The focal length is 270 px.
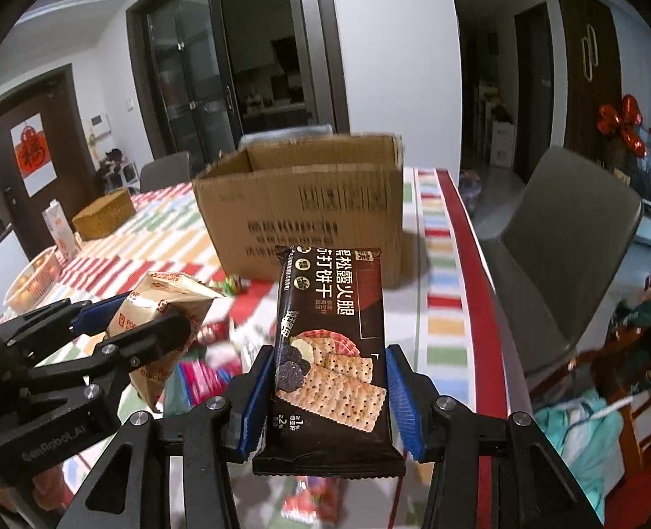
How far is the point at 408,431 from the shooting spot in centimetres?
7.0

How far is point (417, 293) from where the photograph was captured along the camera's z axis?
296 mm

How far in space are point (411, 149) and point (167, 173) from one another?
1.168 meters

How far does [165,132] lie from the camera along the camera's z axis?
1.672 meters

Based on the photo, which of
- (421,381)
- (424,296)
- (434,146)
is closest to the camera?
(421,381)

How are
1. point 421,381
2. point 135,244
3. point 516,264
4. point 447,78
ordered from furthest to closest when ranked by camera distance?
point 447,78, point 516,264, point 135,244, point 421,381

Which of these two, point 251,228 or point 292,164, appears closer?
point 251,228

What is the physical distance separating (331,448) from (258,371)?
0.041 m

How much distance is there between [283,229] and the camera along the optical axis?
281 mm

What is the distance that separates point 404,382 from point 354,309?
45 mm

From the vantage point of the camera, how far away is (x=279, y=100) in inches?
130.20

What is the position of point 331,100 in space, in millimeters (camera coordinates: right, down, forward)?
(28, -915, 1309)

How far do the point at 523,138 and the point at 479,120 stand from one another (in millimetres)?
864

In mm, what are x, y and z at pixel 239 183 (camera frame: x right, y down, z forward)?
(-87, -82, 256)

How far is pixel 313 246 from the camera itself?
0.285m

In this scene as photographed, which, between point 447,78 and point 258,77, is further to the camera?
point 258,77

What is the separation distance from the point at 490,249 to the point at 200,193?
781mm

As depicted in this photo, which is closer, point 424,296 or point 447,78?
point 424,296

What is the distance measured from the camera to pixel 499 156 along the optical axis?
8.795 ft

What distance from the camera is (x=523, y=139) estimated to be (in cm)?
229.0

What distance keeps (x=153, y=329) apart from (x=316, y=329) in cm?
7.7

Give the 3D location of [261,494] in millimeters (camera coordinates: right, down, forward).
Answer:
(-50, 173, 145)

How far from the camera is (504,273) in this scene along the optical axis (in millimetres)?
630
